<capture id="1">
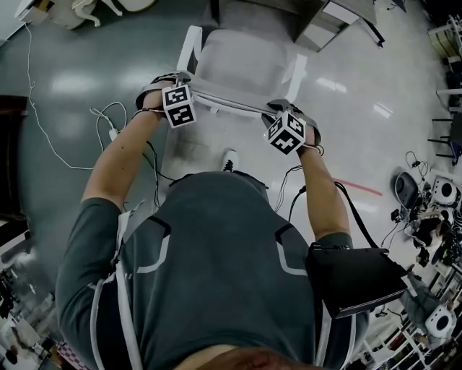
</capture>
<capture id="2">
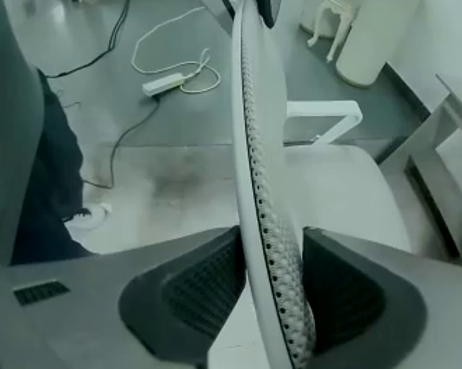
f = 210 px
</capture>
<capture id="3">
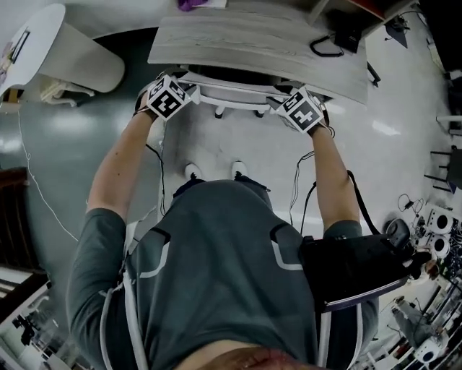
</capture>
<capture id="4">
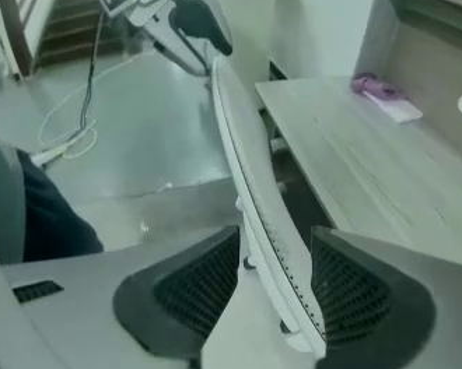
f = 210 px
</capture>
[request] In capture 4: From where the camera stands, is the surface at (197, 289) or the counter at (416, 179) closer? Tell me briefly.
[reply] The surface at (197, 289) is closer.
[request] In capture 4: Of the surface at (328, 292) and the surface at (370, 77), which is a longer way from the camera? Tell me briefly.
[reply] It's the surface at (370, 77).
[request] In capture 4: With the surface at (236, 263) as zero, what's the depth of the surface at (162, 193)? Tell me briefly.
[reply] 33.0 inches, approximately.
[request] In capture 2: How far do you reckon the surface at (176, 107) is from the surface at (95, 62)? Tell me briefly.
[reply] Best guess: 26.6 inches.
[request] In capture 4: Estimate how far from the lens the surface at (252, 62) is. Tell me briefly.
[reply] I'd say 36.9 inches.
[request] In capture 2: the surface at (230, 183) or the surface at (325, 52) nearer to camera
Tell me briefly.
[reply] The surface at (230, 183).
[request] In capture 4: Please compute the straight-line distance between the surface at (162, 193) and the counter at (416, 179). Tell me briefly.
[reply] That's roughly 35.9 inches.
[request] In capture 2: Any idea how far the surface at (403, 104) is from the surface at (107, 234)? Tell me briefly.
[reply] About 69.6 inches.
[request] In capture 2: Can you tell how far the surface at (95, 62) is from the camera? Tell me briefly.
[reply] I'd say 40.5 inches.
